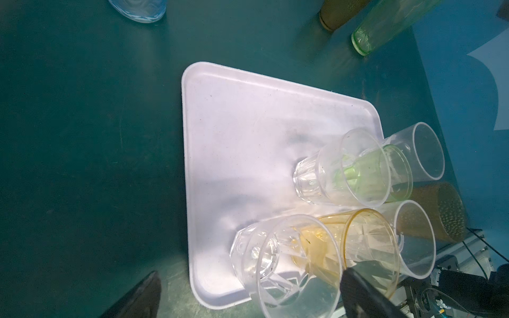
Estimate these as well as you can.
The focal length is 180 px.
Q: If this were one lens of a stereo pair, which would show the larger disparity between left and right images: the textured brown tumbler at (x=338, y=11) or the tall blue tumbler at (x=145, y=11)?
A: the tall blue tumbler
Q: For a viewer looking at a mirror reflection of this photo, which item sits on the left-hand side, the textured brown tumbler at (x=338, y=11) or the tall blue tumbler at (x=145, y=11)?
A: the textured brown tumbler
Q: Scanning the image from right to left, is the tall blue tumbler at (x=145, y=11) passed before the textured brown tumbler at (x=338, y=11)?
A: no
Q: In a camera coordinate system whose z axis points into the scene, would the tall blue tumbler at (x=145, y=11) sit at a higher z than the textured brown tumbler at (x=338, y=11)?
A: no
